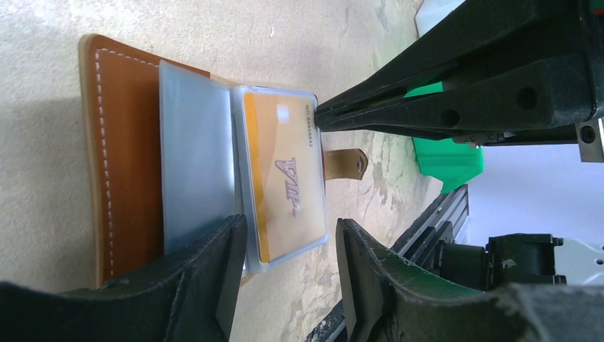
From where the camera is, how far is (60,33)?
103 millimetres

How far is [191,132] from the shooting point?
122 mm

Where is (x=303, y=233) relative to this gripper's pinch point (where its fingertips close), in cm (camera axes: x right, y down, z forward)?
(0.6, 1.0, 2.8)

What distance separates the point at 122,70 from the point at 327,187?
0.161m

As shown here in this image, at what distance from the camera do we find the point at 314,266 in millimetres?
222

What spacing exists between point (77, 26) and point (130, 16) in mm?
21

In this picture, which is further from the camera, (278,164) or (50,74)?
(278,164)

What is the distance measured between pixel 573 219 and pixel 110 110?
0.762m

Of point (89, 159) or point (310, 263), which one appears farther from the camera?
point (310, 263)

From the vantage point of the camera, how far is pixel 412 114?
0.143 metres

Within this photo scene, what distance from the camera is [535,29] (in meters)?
0.103

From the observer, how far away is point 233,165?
0.471 feet

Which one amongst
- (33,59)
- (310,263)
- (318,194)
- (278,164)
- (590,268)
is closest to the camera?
(33,59)

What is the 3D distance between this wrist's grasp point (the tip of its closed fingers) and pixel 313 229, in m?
0.037

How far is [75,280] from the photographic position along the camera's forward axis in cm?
10.6

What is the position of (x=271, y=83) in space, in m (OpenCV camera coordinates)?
(-0.021, -0.054, 0.187)

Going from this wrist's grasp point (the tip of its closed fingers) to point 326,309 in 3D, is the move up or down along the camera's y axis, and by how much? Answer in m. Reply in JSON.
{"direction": "down", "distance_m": 0.080}

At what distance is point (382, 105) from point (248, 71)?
76mm

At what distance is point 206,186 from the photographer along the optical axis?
0.129 m

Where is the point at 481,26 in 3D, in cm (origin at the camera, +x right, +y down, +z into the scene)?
(6.4, -5.3, 11.1)

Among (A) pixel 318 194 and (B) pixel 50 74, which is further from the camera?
(A) pixel 318 194

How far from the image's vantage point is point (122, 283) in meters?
0.071

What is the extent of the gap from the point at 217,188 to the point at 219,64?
0.217 ft

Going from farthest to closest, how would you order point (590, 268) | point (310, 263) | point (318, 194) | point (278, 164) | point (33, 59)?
point (590, 268) → point (310, 263) → point (318, 194) → point (278, 164) → point (33, 59)

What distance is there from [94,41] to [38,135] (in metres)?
0.037

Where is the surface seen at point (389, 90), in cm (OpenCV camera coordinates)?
(4.2, -4.0, 15.2)

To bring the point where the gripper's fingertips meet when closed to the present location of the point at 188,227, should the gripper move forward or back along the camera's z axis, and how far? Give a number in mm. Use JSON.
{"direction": "back", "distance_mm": 27}
